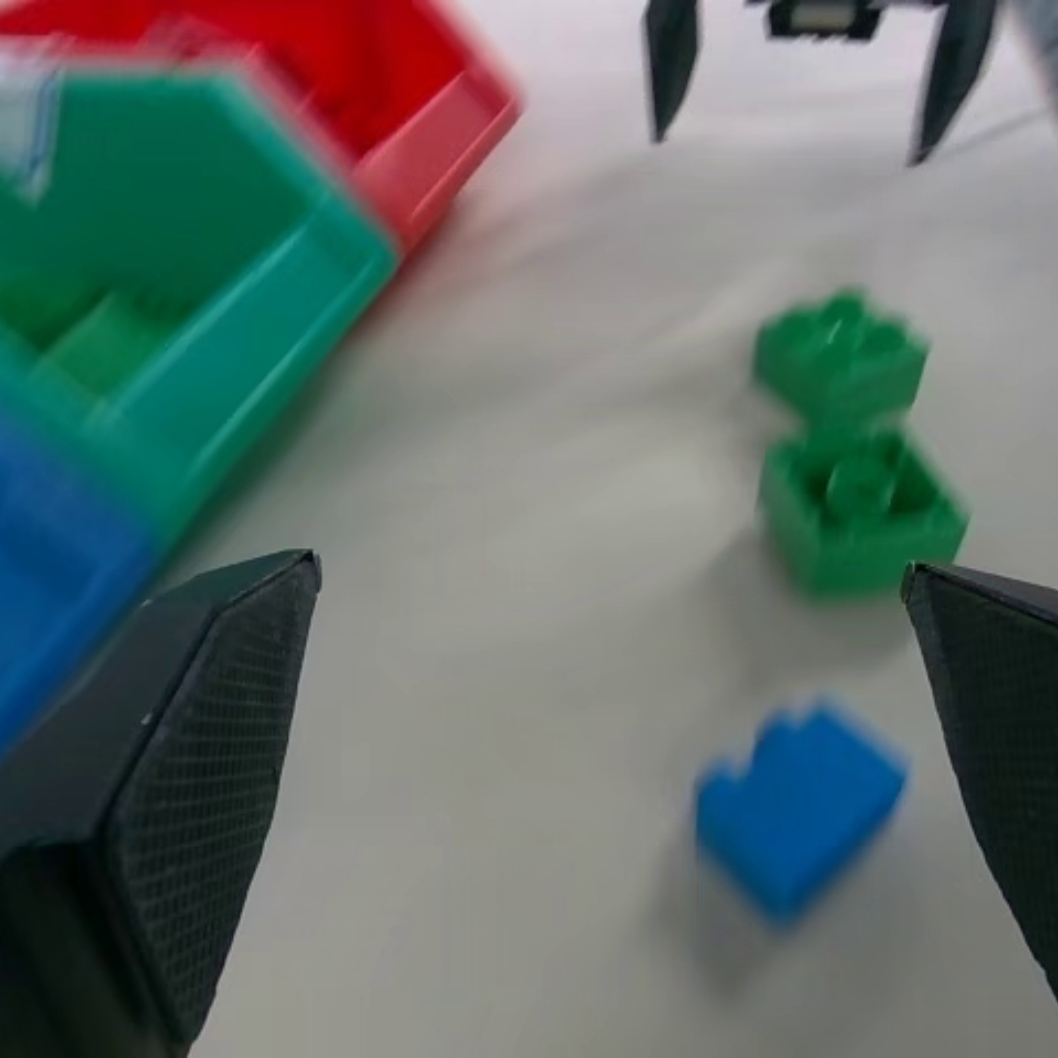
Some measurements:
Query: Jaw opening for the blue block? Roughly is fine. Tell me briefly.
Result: From the image, the width of the blue block is estimated at 2 cm.
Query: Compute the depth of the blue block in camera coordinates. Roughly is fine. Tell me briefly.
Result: The camera is separated from the blue block by 14 cm.
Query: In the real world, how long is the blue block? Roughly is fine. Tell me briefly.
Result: A ruler laid along the blue block would read about 3 cm.
